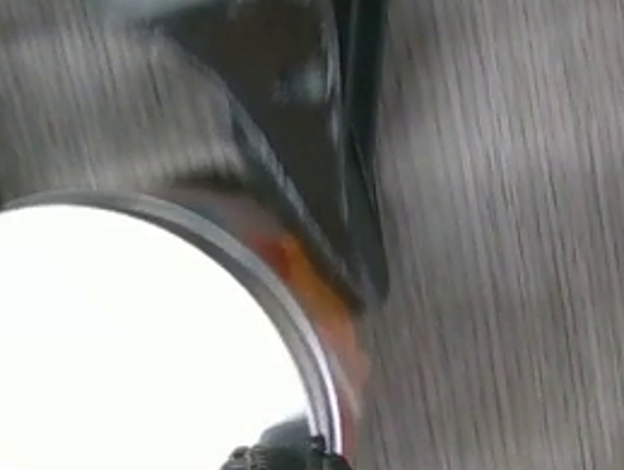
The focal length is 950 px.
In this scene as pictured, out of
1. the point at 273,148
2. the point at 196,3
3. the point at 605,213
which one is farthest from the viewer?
the point at 605,213

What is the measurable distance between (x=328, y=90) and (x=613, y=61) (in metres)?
0.084

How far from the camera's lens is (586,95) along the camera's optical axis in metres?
0.196

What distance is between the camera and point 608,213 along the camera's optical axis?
0.198 m

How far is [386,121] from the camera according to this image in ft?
0.669

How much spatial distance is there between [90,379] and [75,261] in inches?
0.76

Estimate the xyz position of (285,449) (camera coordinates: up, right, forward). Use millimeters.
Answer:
(-34, -4, 147)

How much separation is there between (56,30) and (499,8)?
9.5 cm

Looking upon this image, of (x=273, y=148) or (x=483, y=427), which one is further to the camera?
(x=483, y=427)

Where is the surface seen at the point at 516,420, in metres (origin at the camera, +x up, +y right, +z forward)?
(-0.041, 0.046, 0.207)

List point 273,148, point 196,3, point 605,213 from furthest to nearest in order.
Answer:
point 605,213 > point 273,148 > point 196,3

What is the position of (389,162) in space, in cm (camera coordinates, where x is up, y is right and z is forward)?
(1.5, 1.6, 20.5)

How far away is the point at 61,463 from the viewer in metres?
0.155

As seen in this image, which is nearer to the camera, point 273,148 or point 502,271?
point 273,148

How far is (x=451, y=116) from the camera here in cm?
20.1

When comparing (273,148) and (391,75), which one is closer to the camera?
(273,148)

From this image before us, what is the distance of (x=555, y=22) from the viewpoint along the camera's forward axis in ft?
0.641

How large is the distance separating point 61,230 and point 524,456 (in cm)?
11.6

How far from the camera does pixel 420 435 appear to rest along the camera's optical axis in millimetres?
212

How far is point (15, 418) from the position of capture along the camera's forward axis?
15.6cm

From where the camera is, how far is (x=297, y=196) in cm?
15.7

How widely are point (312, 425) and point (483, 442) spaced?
7.5 centimetres

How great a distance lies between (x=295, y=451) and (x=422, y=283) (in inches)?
2.76
